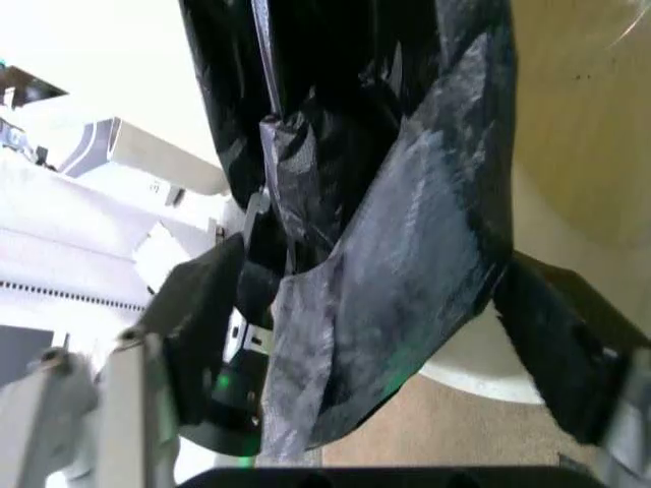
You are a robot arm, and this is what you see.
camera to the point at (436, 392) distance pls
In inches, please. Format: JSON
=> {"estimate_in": 24}
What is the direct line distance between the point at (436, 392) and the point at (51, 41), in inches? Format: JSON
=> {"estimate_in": 30}
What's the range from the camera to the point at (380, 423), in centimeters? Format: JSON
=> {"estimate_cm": 67}
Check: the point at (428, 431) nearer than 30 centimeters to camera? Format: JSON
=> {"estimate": false}
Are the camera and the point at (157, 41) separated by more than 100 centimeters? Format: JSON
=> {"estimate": false}
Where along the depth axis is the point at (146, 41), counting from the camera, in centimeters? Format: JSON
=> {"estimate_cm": 49}
